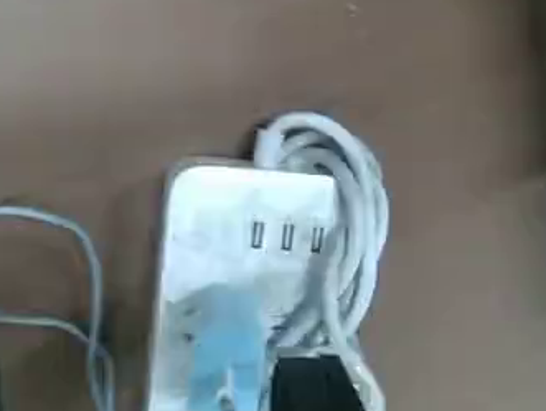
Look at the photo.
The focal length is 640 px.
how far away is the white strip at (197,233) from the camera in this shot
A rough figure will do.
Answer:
28 cm
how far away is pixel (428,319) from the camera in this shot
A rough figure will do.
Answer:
39 cm
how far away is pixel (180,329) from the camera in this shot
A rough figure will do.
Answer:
29 cm
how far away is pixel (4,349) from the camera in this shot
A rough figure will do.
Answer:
28 cm
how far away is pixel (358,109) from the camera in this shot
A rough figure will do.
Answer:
34 cm
